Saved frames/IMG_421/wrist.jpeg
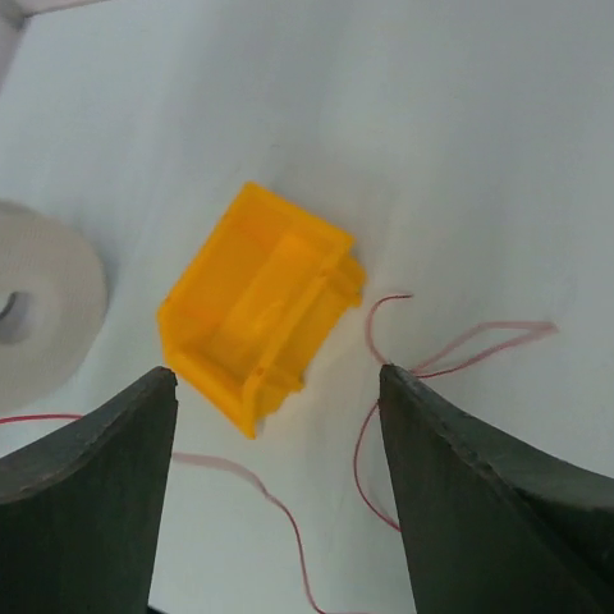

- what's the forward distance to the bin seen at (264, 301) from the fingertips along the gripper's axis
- 10.0 inches.
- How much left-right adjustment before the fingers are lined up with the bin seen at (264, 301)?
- Left: 0.6 inches.
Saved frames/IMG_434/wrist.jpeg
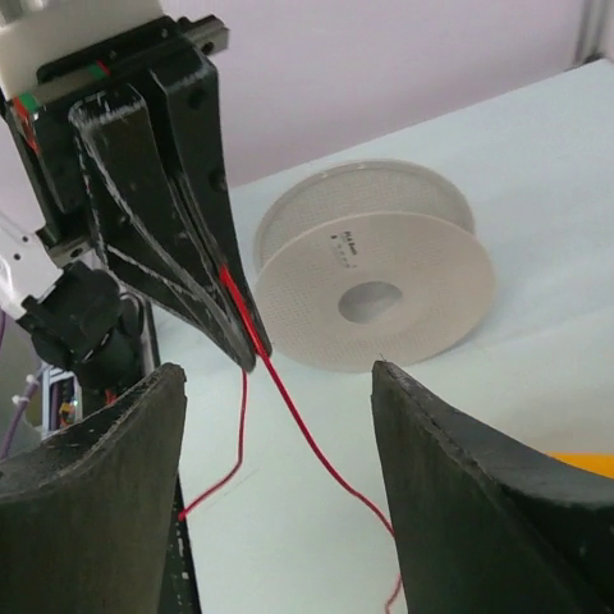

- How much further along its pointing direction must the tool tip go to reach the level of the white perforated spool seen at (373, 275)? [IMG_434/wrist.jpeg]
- 8.2 inches.
